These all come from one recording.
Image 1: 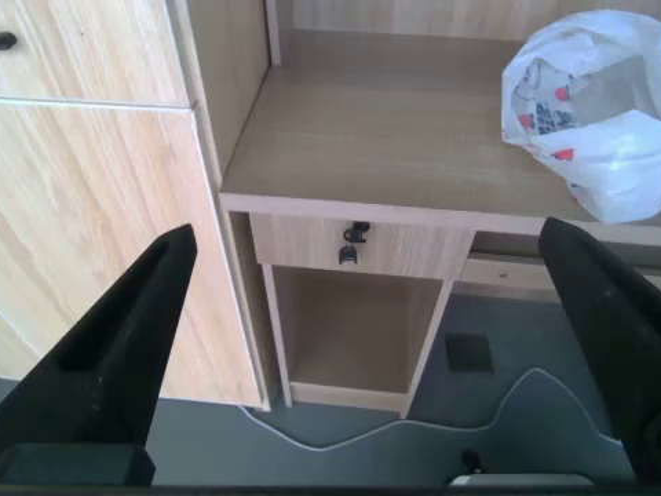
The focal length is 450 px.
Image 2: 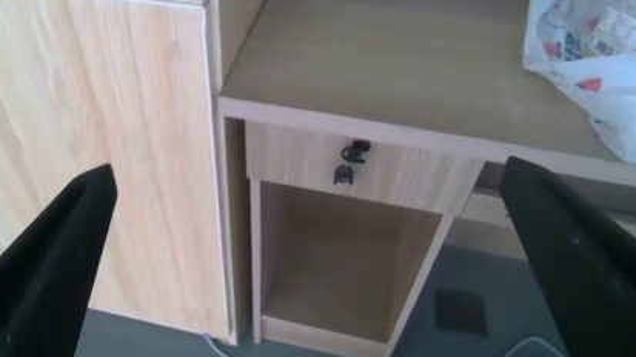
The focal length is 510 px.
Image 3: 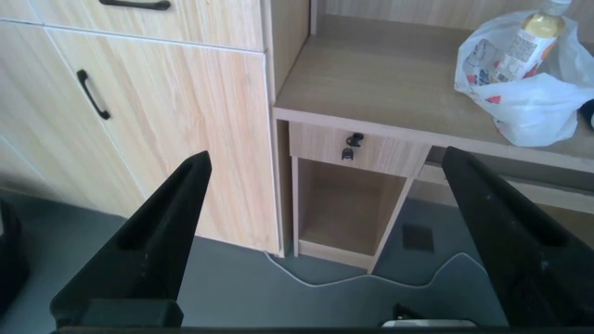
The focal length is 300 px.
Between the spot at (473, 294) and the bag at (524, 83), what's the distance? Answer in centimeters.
70.6
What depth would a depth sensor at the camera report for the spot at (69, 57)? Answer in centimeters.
56.6
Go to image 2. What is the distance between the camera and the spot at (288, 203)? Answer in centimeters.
99.8
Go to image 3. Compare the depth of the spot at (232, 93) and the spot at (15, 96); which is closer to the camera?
spot at (232, 93)
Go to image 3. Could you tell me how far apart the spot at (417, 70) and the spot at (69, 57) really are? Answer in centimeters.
67.3
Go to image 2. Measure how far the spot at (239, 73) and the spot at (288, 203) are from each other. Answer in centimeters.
46.2
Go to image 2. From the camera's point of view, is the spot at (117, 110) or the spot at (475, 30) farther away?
spot at (475, 30)
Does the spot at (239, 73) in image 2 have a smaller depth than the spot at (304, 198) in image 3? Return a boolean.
true
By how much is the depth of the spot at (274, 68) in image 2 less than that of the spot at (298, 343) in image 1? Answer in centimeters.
33.0
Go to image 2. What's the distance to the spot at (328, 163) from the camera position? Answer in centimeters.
59.2
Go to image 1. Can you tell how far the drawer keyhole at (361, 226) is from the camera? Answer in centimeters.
52.0
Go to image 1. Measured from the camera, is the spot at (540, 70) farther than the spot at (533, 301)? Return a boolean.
false
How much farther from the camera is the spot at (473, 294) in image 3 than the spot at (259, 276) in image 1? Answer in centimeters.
24.3
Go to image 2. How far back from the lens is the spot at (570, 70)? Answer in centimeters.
54.0
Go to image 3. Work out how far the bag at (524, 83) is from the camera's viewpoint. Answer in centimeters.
46.3
